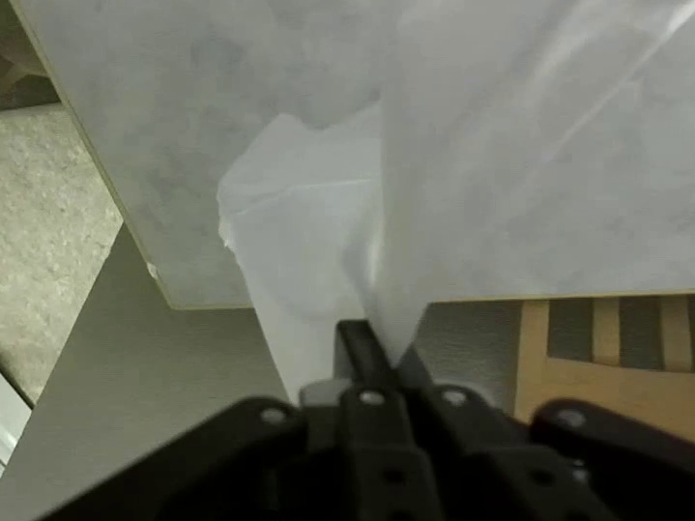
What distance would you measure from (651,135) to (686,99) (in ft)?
0.118

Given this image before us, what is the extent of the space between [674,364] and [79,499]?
70.6 cm

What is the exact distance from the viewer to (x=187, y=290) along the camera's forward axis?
0.800 m

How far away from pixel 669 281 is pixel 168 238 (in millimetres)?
484

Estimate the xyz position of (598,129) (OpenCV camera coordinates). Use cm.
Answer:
(19.2, -10.1, 58.9)

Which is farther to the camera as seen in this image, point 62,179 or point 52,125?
point 62,179

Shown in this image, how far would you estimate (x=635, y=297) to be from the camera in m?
0.738

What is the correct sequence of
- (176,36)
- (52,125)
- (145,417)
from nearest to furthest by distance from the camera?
1. (176,36)
2. (145,417)
3. (52,125)

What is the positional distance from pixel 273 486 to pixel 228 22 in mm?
508

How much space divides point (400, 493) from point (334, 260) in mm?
94

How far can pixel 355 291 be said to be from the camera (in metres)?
0.177

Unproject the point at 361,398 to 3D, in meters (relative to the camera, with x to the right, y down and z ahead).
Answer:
(0.002, 0.025, 0.128)

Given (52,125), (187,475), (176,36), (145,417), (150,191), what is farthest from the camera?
(52,125)

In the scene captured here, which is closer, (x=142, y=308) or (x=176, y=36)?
(x=176, y=36)

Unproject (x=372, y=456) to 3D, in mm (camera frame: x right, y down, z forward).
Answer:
(3, 28, 103)

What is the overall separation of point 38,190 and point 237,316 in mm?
1191

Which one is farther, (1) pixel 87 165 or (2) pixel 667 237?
(1) pixel 87 165

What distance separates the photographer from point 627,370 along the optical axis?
70.9 centimetres

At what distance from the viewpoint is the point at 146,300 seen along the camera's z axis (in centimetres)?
103.7

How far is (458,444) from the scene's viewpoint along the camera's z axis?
0.115m

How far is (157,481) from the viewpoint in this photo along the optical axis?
0.098m

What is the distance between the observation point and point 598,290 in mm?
708

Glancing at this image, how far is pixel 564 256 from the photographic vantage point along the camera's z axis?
68.4 cm
